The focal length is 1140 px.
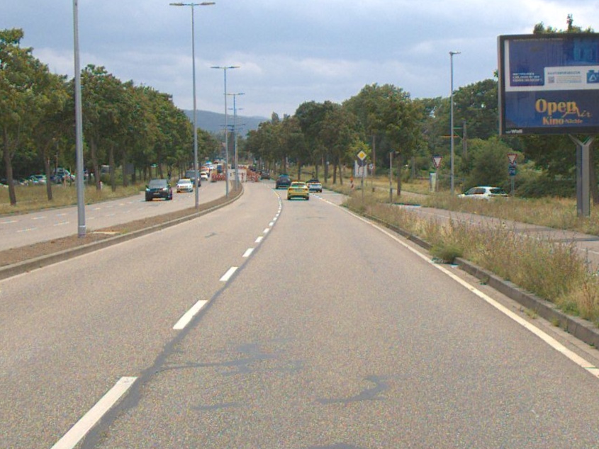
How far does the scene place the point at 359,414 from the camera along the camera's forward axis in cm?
754

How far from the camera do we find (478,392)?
838cm

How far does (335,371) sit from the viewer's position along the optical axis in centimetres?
918

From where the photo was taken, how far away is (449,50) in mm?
65690

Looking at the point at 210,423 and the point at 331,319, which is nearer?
the point at 210,423

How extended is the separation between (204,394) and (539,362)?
307cm

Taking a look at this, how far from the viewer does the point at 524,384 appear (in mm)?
8626

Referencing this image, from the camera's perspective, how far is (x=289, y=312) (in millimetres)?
13228

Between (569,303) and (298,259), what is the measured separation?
385 inches

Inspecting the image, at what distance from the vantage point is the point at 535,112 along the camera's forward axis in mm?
33576

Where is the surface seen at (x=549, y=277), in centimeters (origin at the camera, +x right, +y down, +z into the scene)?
(309, 63, 1408)

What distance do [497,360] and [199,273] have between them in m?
9.34

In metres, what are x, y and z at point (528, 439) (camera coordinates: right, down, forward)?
(1.38, 1.23, 6.90)

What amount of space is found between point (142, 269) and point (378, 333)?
27.9 ft

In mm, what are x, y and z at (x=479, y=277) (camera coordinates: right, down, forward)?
(2845, 800, 18082)

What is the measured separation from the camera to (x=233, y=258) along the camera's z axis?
22.2m

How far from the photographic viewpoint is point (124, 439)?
6873mm

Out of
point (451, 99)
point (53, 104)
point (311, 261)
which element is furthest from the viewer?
point (53, 104)

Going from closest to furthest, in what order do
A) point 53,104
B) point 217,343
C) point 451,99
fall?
point 217,343 < point 451,99 < point 53,104

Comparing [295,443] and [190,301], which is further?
[190,301]

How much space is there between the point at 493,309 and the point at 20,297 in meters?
5.98

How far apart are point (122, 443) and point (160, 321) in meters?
5.70

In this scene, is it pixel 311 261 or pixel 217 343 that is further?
pixel 311 261
